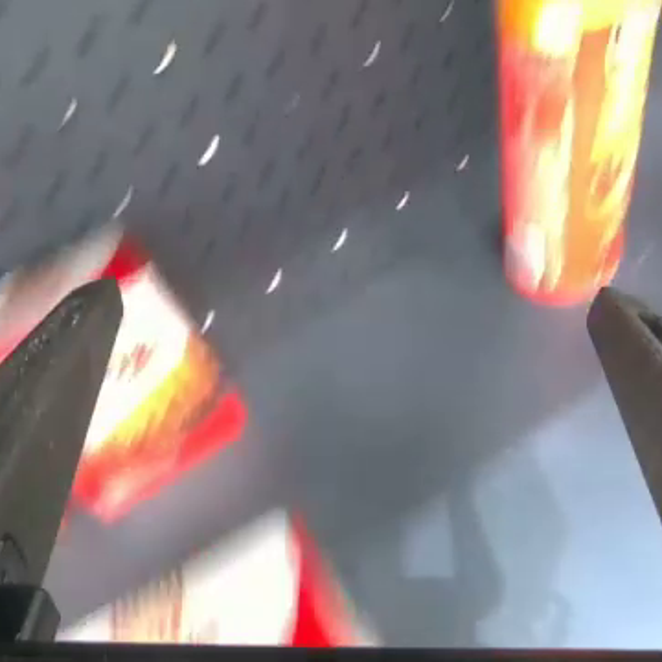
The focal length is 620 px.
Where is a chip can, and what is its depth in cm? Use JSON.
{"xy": [567, 138], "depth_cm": 28.6}
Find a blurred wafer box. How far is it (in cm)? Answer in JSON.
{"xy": [133, 394], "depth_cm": 30.9}
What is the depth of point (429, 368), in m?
0.37
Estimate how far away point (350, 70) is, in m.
0.33
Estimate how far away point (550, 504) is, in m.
0.30
